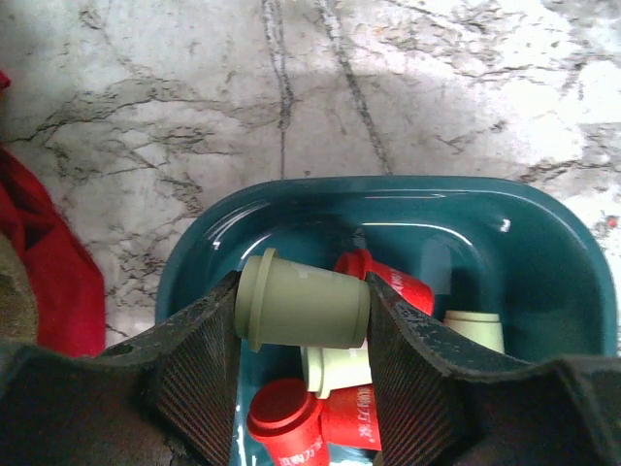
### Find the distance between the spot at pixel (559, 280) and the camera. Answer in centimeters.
Roughly 15.0 centimeters.

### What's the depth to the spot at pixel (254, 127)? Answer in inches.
It's roughly 7.7 inches from the lens.

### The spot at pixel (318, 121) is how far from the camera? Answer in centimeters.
Maybe 19.5 centimeters.

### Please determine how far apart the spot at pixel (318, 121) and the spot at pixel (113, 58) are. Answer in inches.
About 4.3 inches.

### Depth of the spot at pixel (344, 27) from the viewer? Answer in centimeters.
Estimated at 19.3 centimeters.

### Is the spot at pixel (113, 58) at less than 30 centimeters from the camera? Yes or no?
yes

